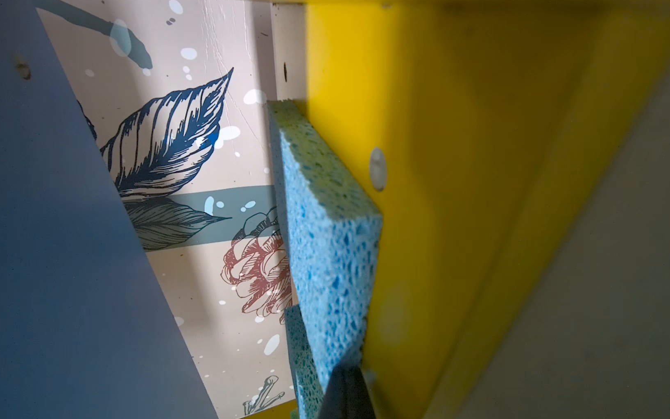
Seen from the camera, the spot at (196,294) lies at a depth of 47.6 cm.
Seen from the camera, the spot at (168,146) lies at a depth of 35.1 cm.
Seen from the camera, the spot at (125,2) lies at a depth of 27.9 cm.
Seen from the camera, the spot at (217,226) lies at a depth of 42.3 cm.
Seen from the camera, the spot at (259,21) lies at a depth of 30.8 cm.
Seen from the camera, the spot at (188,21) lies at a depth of 29.7 cm.
